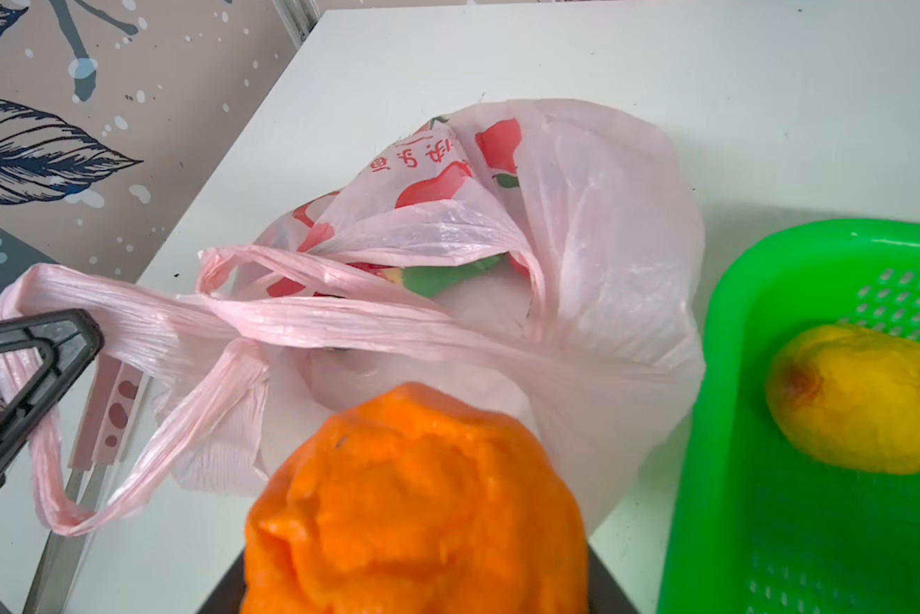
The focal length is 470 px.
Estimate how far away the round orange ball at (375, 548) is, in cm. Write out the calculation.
Actual size ≈ 5.3 cm
Opposite edges: (246, 548), (587, 548)
Apparent size = 587 - 246 = 341 px
Distance = focal length · actual size / apparent size = 470 · 5.3 / 341 = 7.3 cm
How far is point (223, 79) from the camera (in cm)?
63.7
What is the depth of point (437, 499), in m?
0.072
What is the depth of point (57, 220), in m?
0.499
